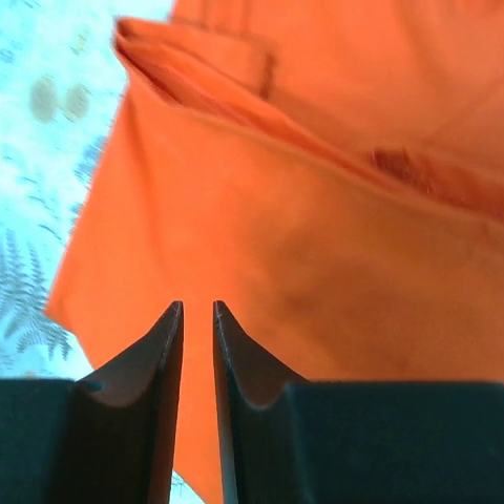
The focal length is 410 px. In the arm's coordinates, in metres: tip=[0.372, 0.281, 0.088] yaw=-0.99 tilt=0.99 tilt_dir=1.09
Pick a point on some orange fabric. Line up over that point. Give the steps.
Orange fabric: at (318, 165)
Going straight down, the gripper lands at: (268, 292)
Gap right in the image ~ 0.026 m
Gap up in the image ~ 0.056 m
Image right, in the arm's axes = (cos(yaw), sin(yaw)) = (cos(-0.99), sin(-0.99)) = (0.549, -0.836)
Image up, in the arm's axes = (-sin(yaw), cos(yaw)) = (0.836, 0.549)
Move = gap right * image right + gap up * image up = 0.026 * (0.549, -0.836) + 0.056 * (0.836, 0.549) = (0.061, 0.009) m
Goal = tip + move = (0.372, 0.281) + (0.061, 0.009) = (0.433, 0.290) m
Length of the move = sqrt(0.061**2 + 0.009**2) = 0.062 m
Lined up before the move (within 0.02 m)? 0.062 >= 0.02, so no
